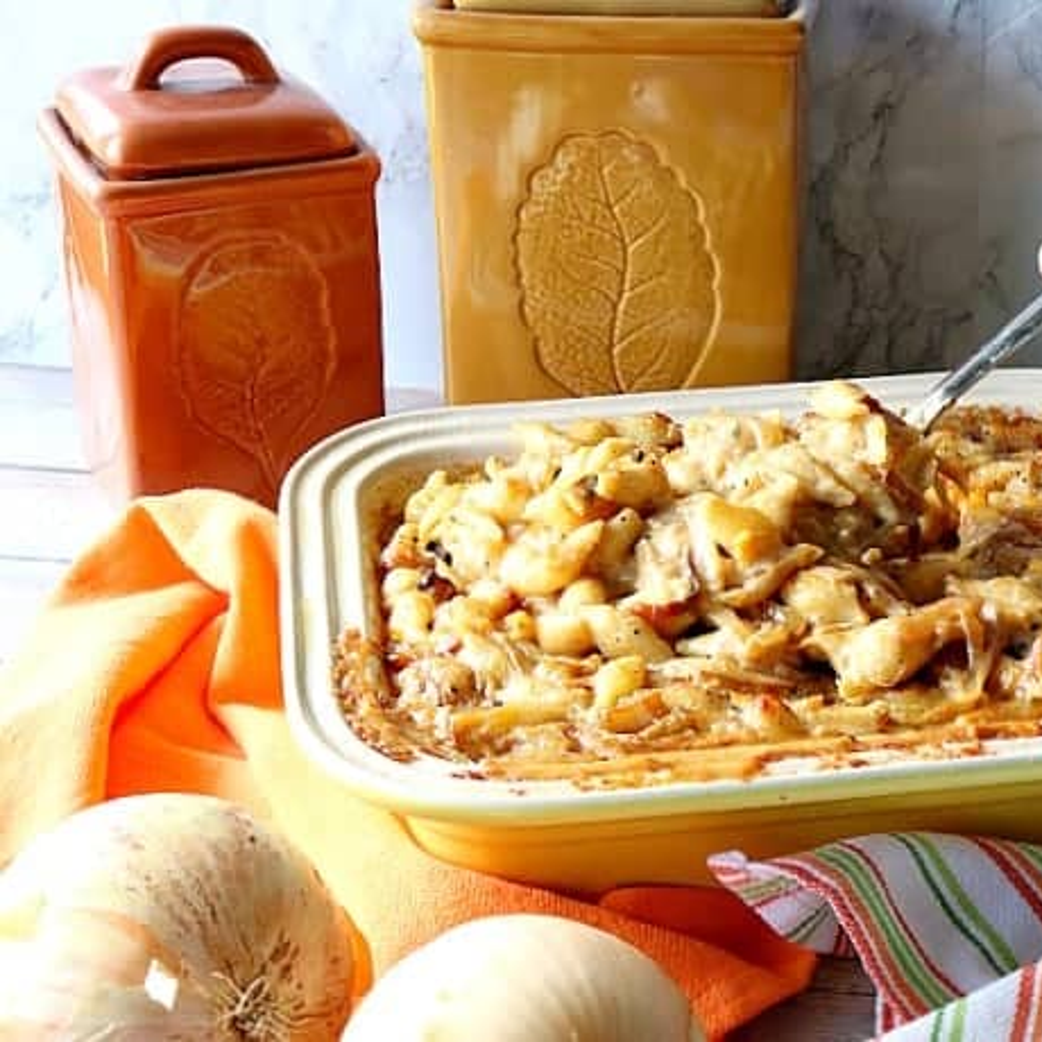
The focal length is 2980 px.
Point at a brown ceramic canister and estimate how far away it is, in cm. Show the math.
Position in the image: (211, 266)
Edges: (189, 30), (238, 492)
Apparent size = sqrt((238 - 189)^2 + (492 - 30)^2) = 465 px
Physical size: about 17.1 cm
Distance = focal length * physical size / apparent size = 2980 * 17.1 / 465 = 109.6 cm
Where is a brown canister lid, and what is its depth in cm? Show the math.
Position in the image: (198, 109)
Edges: (55, 105), (349, 127)
Apparent size = sqrt((349 - 55)^2 + (127 - 105)^2) = 295 px
Physical size: about 10.7 cm
Distance = focal length * physical size / apparent size = 2980 * 10.7 / 295 = 108.1 cm
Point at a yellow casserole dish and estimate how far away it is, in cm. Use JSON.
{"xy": [798, 796], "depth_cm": 86.8}
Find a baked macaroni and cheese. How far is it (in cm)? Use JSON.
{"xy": [816, 592], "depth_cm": 94.6}
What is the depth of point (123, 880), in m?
0.82
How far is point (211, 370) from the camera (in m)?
1.10
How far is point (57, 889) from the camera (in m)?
0.82
